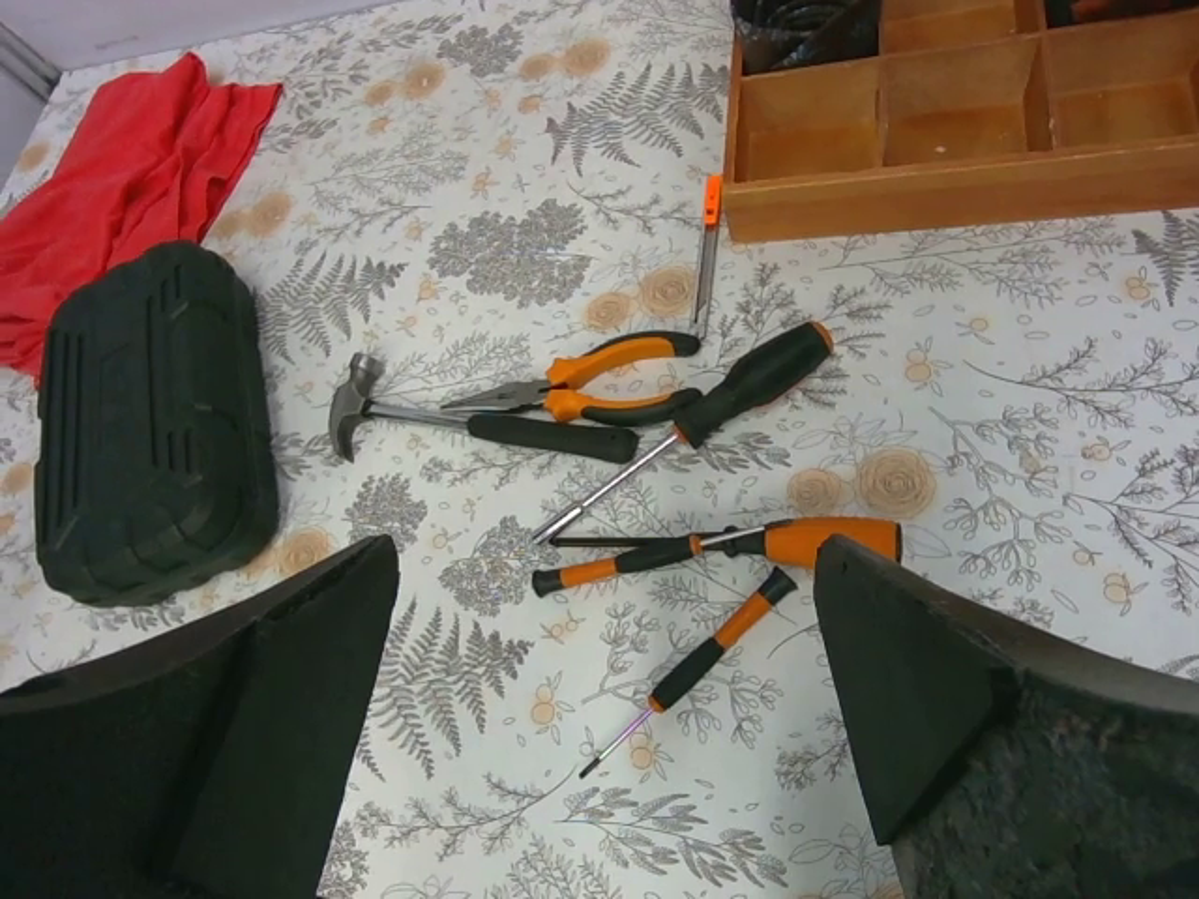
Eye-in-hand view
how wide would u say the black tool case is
5.8 in.

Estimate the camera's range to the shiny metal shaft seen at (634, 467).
16.4 in.

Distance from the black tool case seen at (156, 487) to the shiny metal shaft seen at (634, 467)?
11.3 in.

